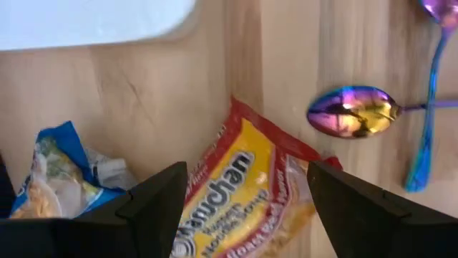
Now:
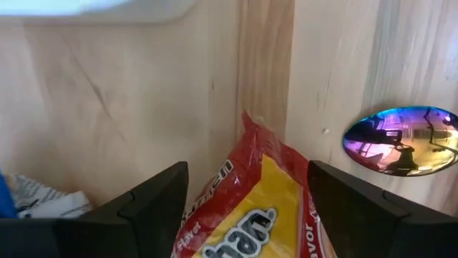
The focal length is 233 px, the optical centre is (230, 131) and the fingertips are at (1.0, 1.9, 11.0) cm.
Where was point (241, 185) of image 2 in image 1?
[229, 137]
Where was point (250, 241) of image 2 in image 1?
[237, 174]
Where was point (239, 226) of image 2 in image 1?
[229, 164]
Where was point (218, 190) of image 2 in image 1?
[217, 144]
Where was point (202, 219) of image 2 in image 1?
[208, 163]
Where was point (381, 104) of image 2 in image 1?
[332, 86]
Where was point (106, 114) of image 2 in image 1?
[139, 103]
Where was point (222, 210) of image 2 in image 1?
[218, 154]
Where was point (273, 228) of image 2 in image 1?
[252, 165]
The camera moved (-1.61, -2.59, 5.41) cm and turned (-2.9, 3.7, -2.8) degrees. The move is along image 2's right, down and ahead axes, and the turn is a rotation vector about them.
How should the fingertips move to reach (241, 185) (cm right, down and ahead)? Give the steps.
Match in image 1: (229, 137)
Lens distortion: small
Without the rotation = (229, 137) rotated by (2.9, -3.7, 2.8) degrees = (214, 125)
Parallax in y = 125 − 185 = -60 px
Pixels from centre = 125 − 131 = -6 px
Depth = (focal length × move down − pixels from centre × move ahead) ÷ parallax = (233 × (-2.59) − (-6) × 5.41) ÷ (-60) = (-603.47 − (-32.46)) ÷ (-60) = -571.01 ÷ (-60) = 9.5 cm
Right of the camera = (x − centre x) × depth ÷ focal length = (241 − 230) × 9.5 ÷ 233 = 0.4 cm
Down from the camera = (y − centre y) × depth ÷ focal length = (185 − 131) × 9.5 ÷ 233 = 2.2 cm
Offset = (right, down, depth) − fingertips = (0.4, 2.2, 9.5) − (1.0, 1.9, 11.0) = (-0.6, 0.3, -1.5) cm
Is that point where the fingertips would close? yes
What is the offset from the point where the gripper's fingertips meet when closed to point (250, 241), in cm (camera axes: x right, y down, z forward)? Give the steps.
Match in image 1: (237, 174)
Lens distortion: small
Without the rotation = (237, 174) rotated by (2.9, -3.7, 2.8) degrees = (220, 162)
Parallax in y = 162 − 241 = -79 px
Pixels from centre = 162 − 131 = 31 px
Depth = (focal length × move down − pixels from centre × move ahead) ÷ parallax = (233 × (-2.59) − 31 × 5.41) ÷ (-79) = (-603.47 − 167.71) ÷ (-79) = -771.18 ÷ (-79) = 9.8 cm
Right of the camera = (x − centre x) × depth ÷ focal length = (250 − 230) × 9.8 ÷ 233 = 0.8 cm
Down from the camera = (y − centre y) × depth ÷ focal length = (241 − 131) × 9.8 ÷ 233 = 4.6 cm
Offset = (right, down, depth) − fingertips = (0.8, 4.6, 9.8) − (1.0, 1.9, 11.0) = (-0.2, 2.7, -1.2) cm
Is that point where the fingertips would close? no
